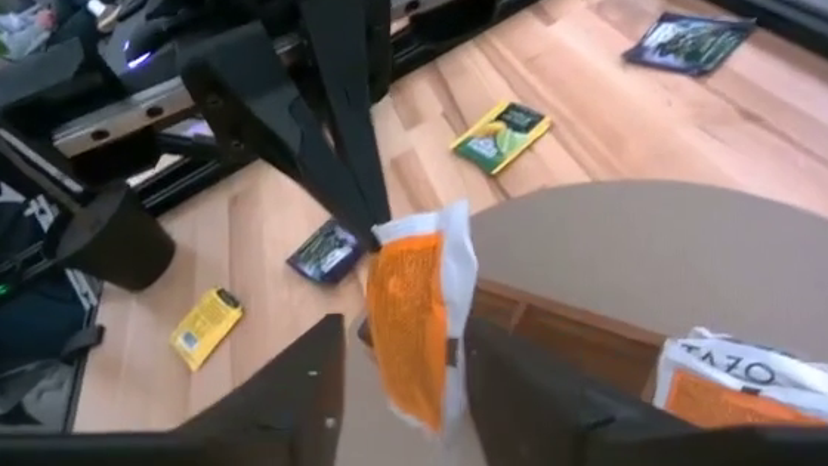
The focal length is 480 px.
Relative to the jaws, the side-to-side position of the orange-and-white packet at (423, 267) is 0.3 cm to the right.
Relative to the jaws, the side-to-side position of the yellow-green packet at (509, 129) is 12.4 cm to the right.
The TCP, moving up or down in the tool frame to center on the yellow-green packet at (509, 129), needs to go 0.8 cm up.
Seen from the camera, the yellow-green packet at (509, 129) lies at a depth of 44.2 cm.
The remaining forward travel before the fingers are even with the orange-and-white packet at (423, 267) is 0.8 cm.
